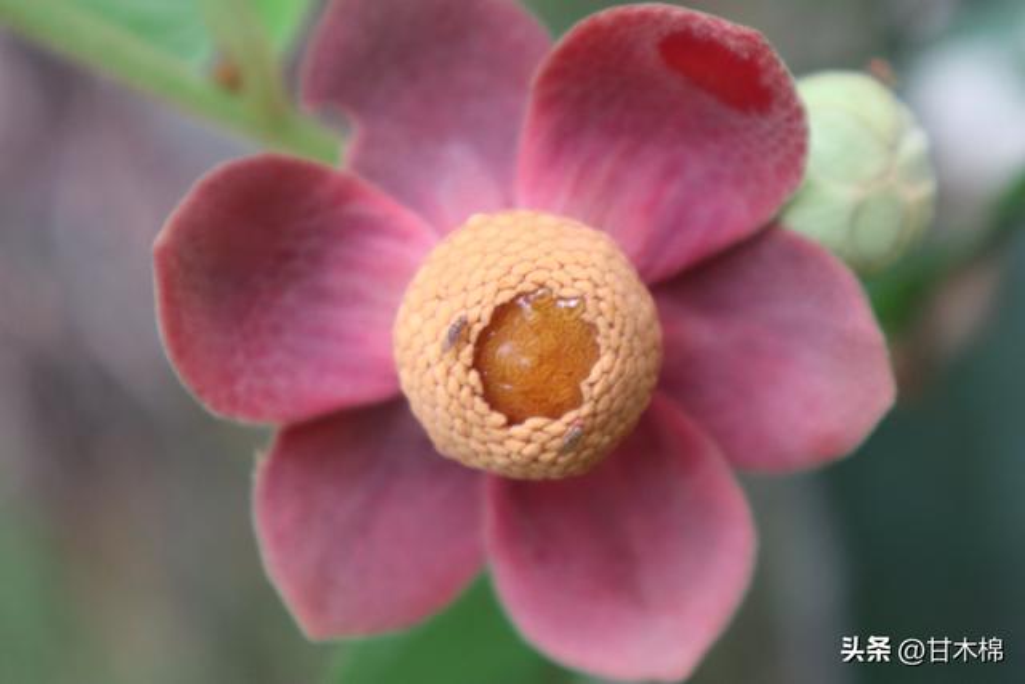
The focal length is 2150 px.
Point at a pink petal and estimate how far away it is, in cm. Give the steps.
Location: (285, 287)
Edge pixels: (215, 409), (349, 178)
Size in pixels = √((349 - 215)² + (409 - 178)²) = 267 px
Physical size ≈ 1.3 cm
Distance from the camera = focal length · physical size / size in pixels = 2150 · 1.3 / 267 = 10.5 cm
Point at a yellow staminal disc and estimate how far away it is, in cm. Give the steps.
Location: (526, 346)
Edge pixels: (478, 215), (577, 471)
Size in pixels = √((577 - 478)² + (471 - 215)²) = 274 px
Physical size ≈ 1.3 cm
Distance from the camera = focal length · physical size / size in pixels = 2150 · 1.3 / 274 = 10.2 cm
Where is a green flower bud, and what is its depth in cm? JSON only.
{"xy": [862, 172], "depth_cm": 10.7}
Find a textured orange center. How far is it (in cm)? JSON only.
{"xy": [535, 356], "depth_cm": 9.8}
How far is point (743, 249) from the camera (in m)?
0.107
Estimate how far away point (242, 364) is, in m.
0.105
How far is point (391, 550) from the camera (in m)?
0.109
